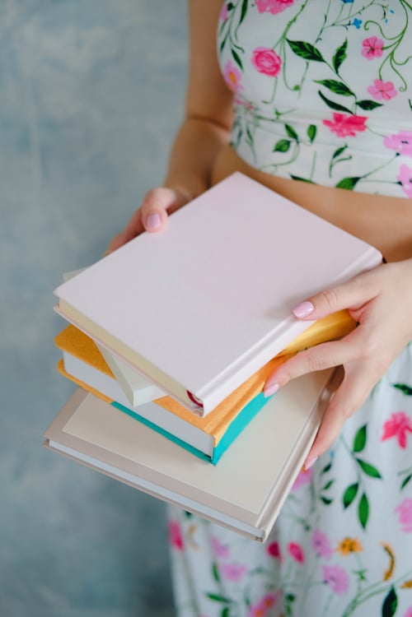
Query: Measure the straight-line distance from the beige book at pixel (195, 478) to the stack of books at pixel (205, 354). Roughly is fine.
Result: 10 centimetres.
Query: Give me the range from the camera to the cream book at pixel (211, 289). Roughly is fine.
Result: 69 centimetres.
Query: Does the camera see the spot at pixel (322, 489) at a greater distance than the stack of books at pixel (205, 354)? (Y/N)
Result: Y.
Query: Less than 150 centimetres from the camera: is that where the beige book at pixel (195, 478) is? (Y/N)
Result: Y.
